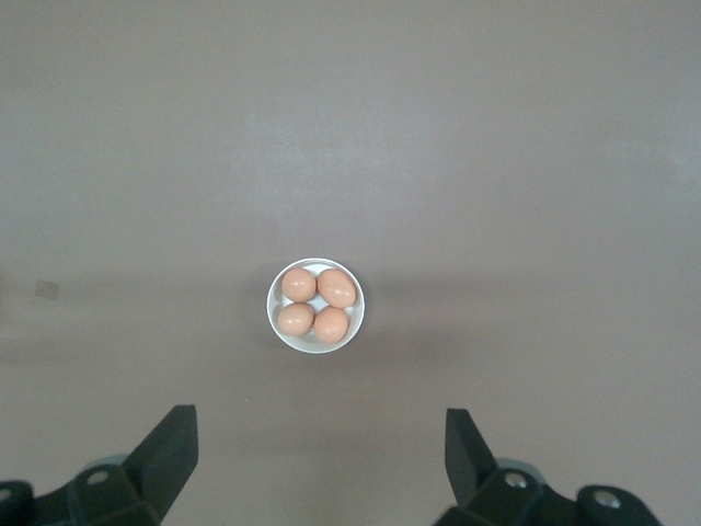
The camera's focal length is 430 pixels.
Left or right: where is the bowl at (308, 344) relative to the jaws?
left

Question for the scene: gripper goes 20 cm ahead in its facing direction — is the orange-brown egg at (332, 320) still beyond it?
yes

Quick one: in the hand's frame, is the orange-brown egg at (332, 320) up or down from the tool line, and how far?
down 2.0 in

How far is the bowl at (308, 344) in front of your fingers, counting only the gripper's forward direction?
approx. 14.2 in

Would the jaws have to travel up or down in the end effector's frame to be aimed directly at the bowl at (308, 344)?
down

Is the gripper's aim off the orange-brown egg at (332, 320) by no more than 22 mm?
no

